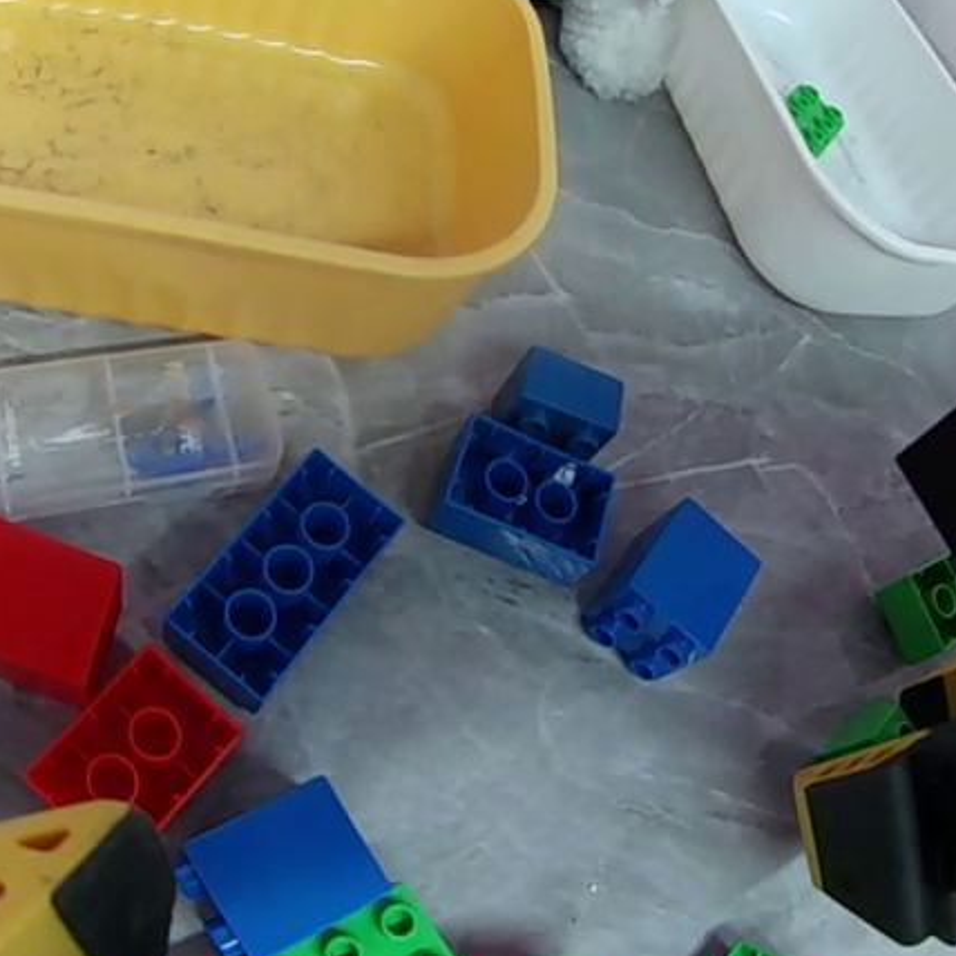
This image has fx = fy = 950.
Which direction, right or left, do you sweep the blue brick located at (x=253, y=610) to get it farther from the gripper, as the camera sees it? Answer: Left
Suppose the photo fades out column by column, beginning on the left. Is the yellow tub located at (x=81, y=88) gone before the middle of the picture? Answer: Yes
